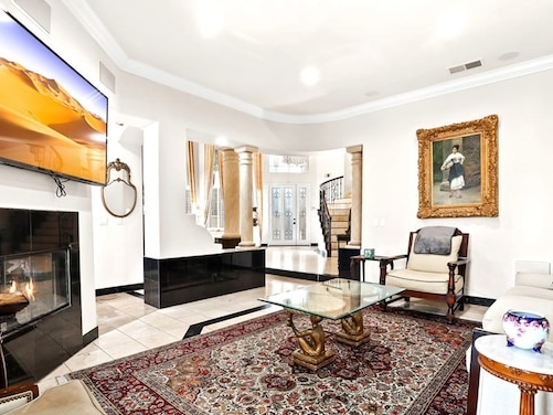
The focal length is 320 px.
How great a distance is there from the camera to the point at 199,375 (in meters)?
2.35

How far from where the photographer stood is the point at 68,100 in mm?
2533

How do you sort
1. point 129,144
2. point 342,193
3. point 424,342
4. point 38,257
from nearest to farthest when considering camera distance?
1. point 38,257
2. point 424,342
3. point 129,144
4. point 342,193

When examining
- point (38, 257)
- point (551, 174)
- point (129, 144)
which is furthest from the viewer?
point (129, 144)

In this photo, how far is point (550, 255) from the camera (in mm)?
3808

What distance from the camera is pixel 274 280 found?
6052 mm

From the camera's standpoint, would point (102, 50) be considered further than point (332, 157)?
No

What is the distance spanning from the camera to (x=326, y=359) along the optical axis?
2.49 meters

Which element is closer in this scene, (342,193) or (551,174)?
(551,174)

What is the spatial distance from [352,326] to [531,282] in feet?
6.72

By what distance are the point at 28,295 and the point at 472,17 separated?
4.53 meters

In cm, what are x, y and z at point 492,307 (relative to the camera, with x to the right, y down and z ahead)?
(175, 81, 254)

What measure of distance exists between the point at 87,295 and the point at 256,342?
1.70m

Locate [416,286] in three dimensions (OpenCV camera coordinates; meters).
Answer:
(1.67, 0.94, 3.76)

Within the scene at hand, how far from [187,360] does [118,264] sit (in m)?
3.14

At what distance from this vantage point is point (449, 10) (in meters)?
2.99

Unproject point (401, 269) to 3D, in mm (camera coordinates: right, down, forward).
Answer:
(1740, 875, 4404)

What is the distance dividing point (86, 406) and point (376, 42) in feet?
12.9

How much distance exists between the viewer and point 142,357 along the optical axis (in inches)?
105

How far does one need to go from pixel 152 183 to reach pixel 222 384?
2882mm

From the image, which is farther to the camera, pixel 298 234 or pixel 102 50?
pixel 298 234

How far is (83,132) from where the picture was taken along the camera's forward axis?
276 centimetres

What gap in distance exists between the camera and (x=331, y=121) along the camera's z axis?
5931 millimetres
